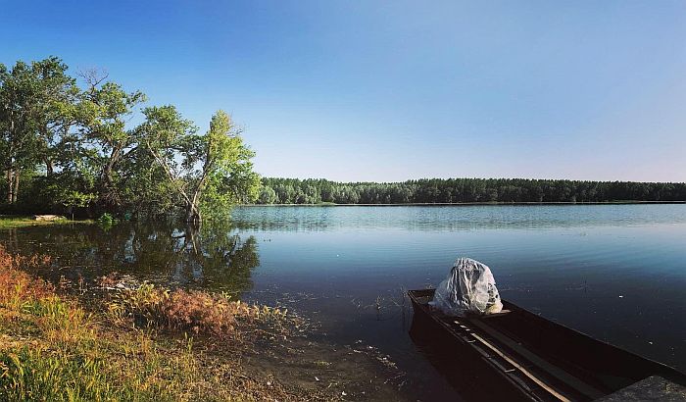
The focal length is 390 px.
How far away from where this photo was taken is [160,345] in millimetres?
9734

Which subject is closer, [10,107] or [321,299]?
[321,299]

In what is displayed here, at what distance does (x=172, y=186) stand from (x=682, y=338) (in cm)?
5231

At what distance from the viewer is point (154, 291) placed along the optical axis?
13.6m

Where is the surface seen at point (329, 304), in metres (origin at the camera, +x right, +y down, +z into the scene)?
(-0.52, 4.03, 15.15)

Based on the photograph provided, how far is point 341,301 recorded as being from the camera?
51.1 ft

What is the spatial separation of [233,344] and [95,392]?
4.35m

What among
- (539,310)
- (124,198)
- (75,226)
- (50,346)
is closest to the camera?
(50,346)

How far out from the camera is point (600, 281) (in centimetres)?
1906

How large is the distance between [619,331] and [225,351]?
11986 millimetres

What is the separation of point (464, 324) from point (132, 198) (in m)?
51.6

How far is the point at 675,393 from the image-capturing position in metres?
6.16

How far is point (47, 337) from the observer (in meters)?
8.67

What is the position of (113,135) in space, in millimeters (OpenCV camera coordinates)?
(-28624, -8117, 48438)

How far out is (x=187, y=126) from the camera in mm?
52656

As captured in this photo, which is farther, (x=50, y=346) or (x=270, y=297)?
(x=270, y=297)

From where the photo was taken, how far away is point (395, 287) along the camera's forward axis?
58.1 ft

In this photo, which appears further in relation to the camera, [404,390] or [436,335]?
[436,335]

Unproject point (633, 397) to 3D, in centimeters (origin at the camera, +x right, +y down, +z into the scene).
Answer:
(461, 312, 618)

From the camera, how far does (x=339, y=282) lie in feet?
61.5

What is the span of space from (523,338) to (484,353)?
8.09 ft

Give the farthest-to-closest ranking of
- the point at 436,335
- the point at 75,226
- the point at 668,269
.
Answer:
1. the point at 75,226
2. the point at 668,269
3. the point at 436,335

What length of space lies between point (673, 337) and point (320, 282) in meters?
13.1
